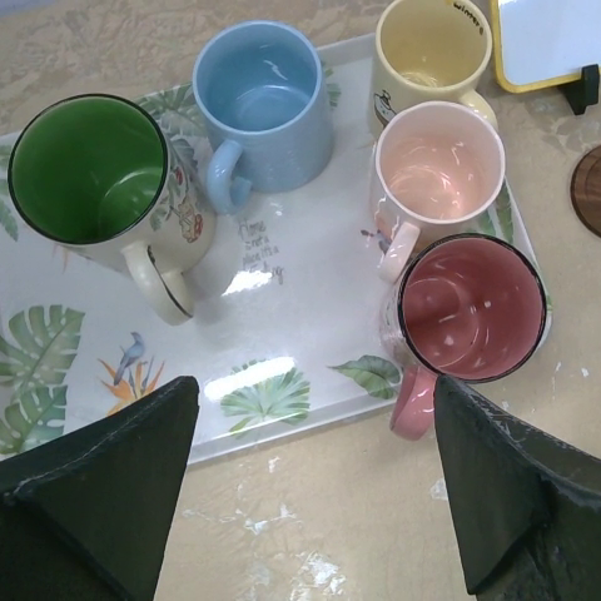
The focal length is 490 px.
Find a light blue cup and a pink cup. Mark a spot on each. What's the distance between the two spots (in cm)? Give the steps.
Light blue cup: pixel (258, 74), depth ≈ 39.8 cm
Pink cup: pixel (465, 312), depth ≈ 39.1 cm
Offset across the image ≈ 25.7 cm
Depth offset = 39.8 - 39.1 = 0.7 cm
Straight-line distance = sqrt(offset across the image^2 + depth offset^2) = sqrt(25.7^2 + 0.7^2) = 25.7 cm
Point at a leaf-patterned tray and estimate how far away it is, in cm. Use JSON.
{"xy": [281, 349], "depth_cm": 39.4}
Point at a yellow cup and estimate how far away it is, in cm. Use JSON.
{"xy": [431, 43], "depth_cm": 38.0}
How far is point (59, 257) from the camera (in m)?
0.41
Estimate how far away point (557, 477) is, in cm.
7.3
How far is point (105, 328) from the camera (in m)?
0.40
